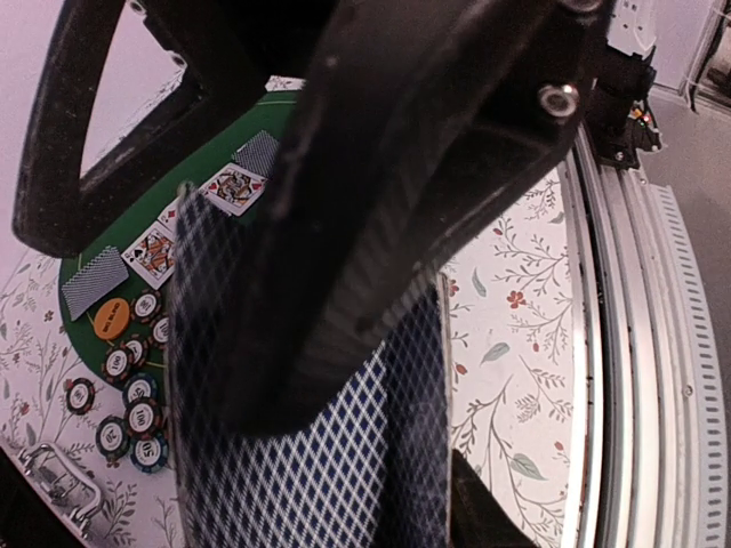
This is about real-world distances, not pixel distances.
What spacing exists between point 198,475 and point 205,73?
0.089 meters

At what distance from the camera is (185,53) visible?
77 millimetres

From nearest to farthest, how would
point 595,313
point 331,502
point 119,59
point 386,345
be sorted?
point 331,502, point 386,345, point 595,313, point 119,59

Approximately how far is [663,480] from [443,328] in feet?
1.059

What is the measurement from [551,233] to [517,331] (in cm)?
12.5

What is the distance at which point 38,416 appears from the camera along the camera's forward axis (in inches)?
11.47

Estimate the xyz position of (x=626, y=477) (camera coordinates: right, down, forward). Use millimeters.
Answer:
(213, 169, 234)

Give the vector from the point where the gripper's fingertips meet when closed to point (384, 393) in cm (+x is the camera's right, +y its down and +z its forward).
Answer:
(0.4, -2.4, -1.1)

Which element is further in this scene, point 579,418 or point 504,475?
point 579,418

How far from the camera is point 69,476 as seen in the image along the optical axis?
25.7 cm

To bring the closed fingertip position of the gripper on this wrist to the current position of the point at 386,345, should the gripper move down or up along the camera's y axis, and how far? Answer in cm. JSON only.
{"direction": "up", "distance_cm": 3.4}

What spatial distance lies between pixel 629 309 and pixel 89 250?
0.615 m

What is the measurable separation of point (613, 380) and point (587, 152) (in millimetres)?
309

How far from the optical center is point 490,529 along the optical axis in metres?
0.057

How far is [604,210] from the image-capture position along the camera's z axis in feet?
1.270

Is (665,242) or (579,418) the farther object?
(665,242)

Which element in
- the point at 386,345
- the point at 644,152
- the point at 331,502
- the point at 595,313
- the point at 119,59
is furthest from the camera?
the point at 119,59

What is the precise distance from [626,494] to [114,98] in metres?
0.865

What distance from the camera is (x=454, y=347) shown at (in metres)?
0.315

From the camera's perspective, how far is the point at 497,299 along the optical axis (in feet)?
1.104

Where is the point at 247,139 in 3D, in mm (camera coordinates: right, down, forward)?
(-158, -177, 497)

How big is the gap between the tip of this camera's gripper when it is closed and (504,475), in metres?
0.217

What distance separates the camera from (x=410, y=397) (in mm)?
77

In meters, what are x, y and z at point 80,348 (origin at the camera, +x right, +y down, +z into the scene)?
(-0.300, 0.085, 0.334)

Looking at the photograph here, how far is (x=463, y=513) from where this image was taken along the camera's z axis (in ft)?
0.207

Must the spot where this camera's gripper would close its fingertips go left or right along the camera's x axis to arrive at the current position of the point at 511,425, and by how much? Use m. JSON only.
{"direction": "right", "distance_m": 0.116}

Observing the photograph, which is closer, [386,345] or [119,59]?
[386,345]
